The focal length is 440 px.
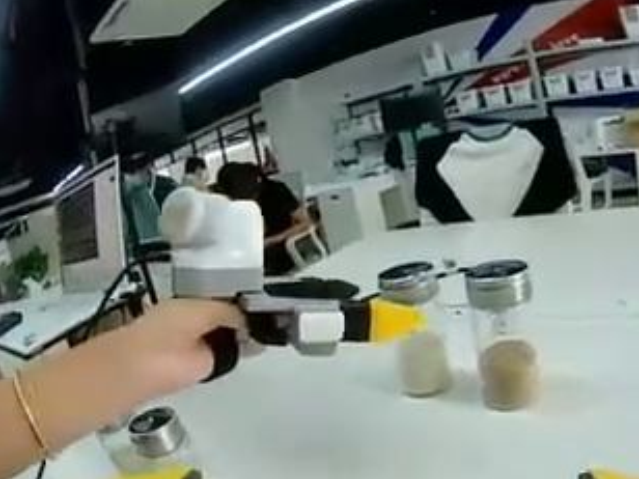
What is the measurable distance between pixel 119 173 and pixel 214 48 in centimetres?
438.5

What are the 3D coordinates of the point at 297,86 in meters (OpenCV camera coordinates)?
(-0.355, -2.169, 5.934)

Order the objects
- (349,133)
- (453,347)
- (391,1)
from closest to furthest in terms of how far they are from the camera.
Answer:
(453,347)
(391,1)
(349,133)

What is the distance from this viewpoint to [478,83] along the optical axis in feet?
15.777

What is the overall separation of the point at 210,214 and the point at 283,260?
1994 millimetres

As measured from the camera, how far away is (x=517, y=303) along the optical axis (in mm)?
312

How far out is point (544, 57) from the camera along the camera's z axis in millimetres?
4182

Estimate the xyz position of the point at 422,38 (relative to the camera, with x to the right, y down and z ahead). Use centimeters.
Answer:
(121.7, -260.5, 507.4)

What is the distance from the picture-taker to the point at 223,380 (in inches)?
22.00

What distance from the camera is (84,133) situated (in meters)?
0.861

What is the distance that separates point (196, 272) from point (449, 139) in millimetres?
1140

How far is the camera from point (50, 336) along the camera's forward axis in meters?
0.612

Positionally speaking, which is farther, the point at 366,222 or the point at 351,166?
the point at 351,166

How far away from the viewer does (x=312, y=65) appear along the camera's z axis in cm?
568.6

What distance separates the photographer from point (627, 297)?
17.74 inches

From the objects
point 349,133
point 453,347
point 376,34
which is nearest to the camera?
point 453,347

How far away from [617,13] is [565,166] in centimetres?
428.8

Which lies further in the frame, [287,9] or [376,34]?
[376,34]

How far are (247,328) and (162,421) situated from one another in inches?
4.05

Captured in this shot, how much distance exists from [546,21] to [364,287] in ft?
16.231

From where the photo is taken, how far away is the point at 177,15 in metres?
3.094

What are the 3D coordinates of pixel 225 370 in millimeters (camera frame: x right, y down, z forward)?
(-72, 94, 309)

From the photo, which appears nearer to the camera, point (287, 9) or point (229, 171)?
point (229, 171)
